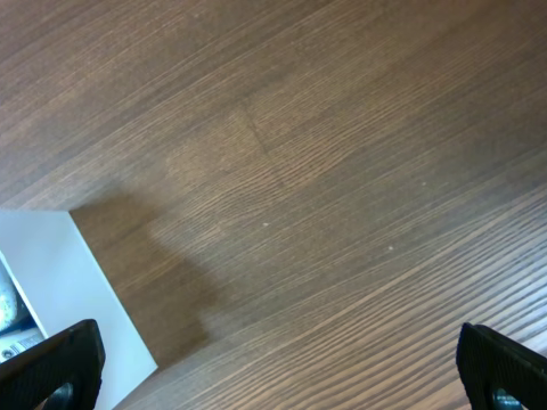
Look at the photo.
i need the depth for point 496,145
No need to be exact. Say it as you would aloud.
Three hundred thirty-six millimetres.
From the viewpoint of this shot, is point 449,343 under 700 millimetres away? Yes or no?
Yes.
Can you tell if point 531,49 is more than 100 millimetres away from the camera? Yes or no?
Yes.
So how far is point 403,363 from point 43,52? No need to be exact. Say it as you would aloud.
Four hundred eighty-four millimetres.
